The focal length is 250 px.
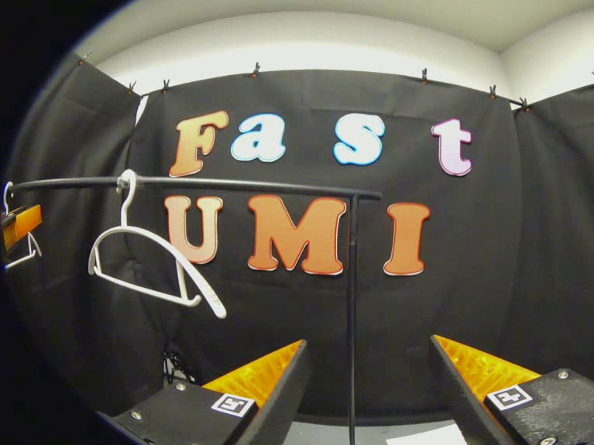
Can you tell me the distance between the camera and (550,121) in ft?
1.942

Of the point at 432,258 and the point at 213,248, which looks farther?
the point at 213,248

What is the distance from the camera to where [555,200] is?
603mm

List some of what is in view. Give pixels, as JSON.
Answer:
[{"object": "tilted white hanger", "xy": [155, 259]}]

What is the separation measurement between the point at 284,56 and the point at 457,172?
116.2 centimetres

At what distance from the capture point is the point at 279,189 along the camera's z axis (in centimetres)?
43.4

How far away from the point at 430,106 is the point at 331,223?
2.538 feet

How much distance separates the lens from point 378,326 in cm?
89.0

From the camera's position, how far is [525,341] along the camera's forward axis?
0.615 metres

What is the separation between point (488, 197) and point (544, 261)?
43.1cm

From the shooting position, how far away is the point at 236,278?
1010 mm

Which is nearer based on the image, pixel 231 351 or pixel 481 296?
pixel 481 296

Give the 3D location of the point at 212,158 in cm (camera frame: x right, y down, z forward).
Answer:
(-40.8, -33.0, 107.1)

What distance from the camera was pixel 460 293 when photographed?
0.826m

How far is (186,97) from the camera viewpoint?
115.6cm

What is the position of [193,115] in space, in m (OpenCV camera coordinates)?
(-0.591, -0.626, 1.123)

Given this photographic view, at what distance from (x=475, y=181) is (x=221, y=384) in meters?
1.137
